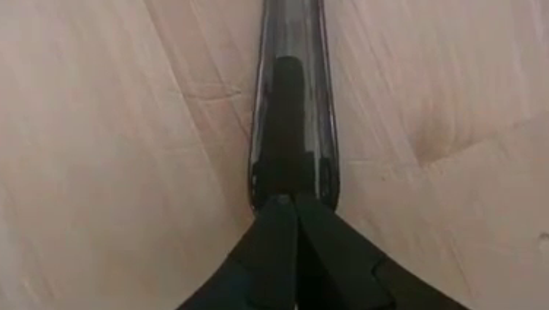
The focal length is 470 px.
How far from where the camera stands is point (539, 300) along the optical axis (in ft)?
0.360

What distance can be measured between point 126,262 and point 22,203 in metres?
0.025

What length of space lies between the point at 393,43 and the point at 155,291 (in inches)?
2.90

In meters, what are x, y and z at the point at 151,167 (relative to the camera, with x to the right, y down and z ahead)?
(-0.026, 0.003, 0.099)

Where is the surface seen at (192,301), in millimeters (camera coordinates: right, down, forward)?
(-11, 19, 61)

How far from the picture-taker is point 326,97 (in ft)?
0.323

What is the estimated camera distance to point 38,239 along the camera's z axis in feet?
0.326

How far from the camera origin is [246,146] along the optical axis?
9.8 cm

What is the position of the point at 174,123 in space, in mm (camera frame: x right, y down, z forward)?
(-21, -7, 98)

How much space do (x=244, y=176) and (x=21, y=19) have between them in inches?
2.25

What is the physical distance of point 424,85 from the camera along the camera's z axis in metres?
0.101

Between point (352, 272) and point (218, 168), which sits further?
point (218, 168)

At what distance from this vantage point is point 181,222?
100mm

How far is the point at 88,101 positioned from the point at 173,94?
18mm

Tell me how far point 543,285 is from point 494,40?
5.6cm

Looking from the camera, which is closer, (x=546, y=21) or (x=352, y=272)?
(x=352, y=272)

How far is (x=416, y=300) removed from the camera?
6.2 cm

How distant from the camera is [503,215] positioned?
10.7 centimetres

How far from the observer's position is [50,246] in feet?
0.327

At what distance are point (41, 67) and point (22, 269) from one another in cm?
4.4

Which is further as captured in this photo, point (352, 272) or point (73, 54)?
point (73, 54)
